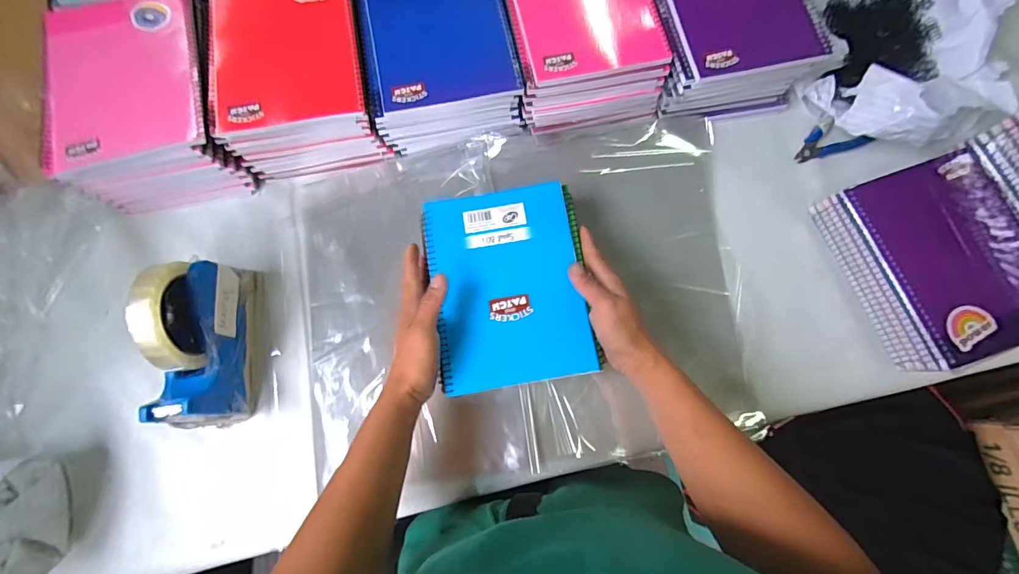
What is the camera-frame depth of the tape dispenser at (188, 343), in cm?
41.6
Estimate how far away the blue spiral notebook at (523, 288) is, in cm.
42.8
